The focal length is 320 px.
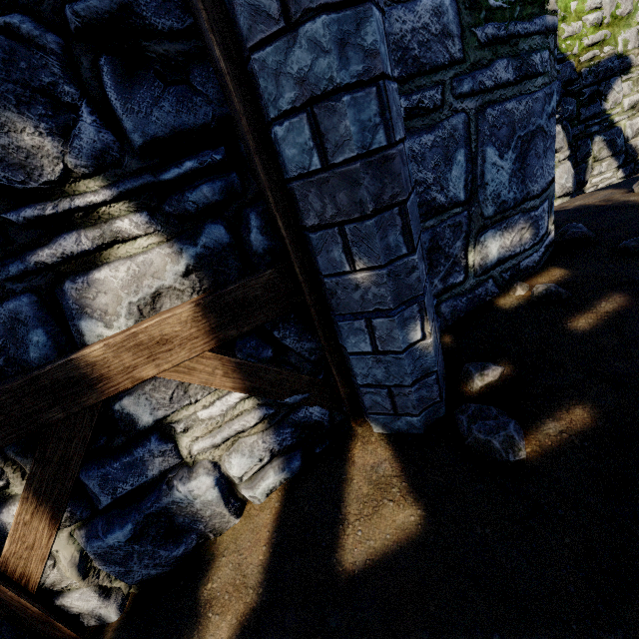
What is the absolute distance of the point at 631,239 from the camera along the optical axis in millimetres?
2670

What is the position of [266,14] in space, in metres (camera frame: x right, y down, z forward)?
(-0.20, -1.13, 1.18)

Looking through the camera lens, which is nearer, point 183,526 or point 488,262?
point 183,526

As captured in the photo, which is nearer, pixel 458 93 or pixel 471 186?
pixel 458 93

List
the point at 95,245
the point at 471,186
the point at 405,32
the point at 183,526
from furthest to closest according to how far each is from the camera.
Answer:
the point at 471,186 > the point at 183,526 > the point at 405,32 > the point at 95,245

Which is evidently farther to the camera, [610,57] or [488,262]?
[610,57]

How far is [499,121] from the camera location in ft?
7.39

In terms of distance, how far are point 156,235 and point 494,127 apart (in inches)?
92.3

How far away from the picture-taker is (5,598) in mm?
1712

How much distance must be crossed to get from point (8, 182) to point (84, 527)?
1.86 metres

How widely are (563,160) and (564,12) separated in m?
2.18

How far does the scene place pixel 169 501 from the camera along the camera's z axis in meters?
1.94

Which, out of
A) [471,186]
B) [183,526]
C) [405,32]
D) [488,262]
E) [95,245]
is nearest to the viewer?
[95,245]

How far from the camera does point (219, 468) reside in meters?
2.04

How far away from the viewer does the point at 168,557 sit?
2.00m

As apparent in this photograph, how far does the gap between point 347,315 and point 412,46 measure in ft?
5.29

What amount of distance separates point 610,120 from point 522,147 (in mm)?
5302

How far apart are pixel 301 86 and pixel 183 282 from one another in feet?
3.46

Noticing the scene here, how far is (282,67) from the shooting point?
125cm

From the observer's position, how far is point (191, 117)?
1.50 m

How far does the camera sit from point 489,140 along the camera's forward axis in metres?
2.27

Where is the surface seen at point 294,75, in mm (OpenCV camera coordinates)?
(-100, -957, 1252)

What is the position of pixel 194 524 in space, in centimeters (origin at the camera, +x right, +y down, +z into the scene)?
(-79, 130, 202)
